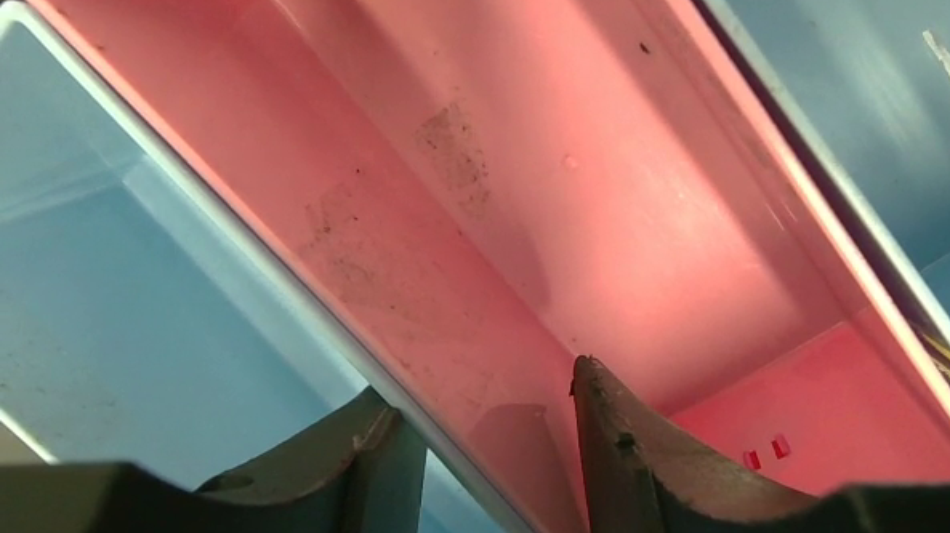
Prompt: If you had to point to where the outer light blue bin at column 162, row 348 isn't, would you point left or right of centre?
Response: Right

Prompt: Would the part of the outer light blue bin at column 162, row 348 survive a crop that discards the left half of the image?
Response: No

